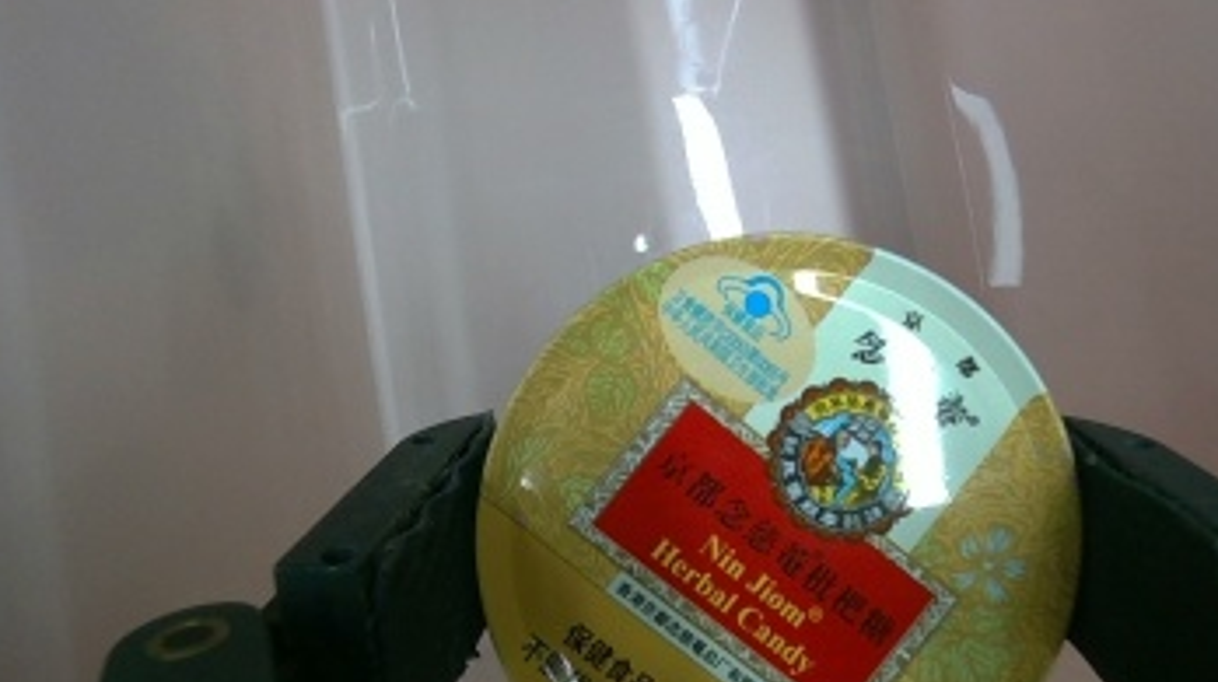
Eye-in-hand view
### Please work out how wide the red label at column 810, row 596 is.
1.4 centimeters

